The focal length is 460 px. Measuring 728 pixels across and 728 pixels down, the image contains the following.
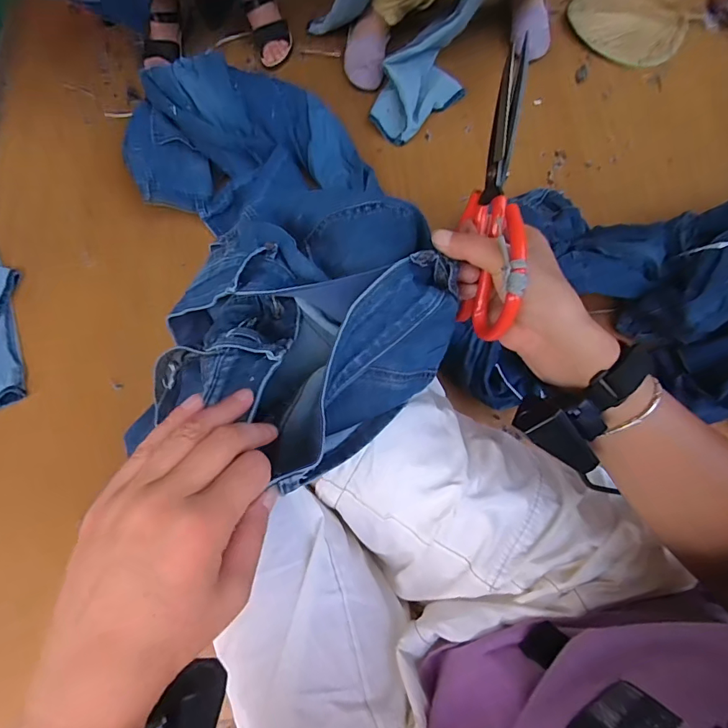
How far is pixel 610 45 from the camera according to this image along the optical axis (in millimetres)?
1224

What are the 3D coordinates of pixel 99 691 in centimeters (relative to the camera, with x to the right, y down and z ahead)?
(-11.2, 13.9, 19.5)

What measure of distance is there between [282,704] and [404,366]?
0.894 ft

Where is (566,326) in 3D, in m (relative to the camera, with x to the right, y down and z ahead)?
(0.144, -0.027, 0.327)

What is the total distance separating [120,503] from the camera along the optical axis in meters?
0.227

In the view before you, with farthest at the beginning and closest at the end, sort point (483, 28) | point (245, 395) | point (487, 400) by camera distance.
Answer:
point (483, 28)
point (487, 400)
point (245, 395)

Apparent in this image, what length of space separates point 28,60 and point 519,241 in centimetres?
154.0

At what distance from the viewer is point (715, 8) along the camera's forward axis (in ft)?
4.063

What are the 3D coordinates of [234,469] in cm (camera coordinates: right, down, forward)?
(-6.8, 5.6, 24.2)

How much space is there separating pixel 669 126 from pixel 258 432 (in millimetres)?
1358

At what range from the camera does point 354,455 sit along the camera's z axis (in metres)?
0.387

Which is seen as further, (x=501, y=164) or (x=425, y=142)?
(x=425, y=142)

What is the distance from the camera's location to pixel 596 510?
43.0 centimetres

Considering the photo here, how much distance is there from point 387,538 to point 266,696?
0.149 m

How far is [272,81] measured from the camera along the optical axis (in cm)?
102.8

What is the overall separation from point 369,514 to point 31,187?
1.154 metres

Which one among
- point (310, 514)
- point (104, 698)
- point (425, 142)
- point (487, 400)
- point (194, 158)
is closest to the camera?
point (104, 698)

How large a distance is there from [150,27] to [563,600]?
153.3 centimetres

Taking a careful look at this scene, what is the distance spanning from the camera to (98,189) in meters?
1.083

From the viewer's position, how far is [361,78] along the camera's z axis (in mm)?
1162

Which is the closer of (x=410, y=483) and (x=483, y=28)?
(x=410, y=483)

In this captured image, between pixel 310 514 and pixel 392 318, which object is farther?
pixel 310 514

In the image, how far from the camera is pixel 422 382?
1.218ft
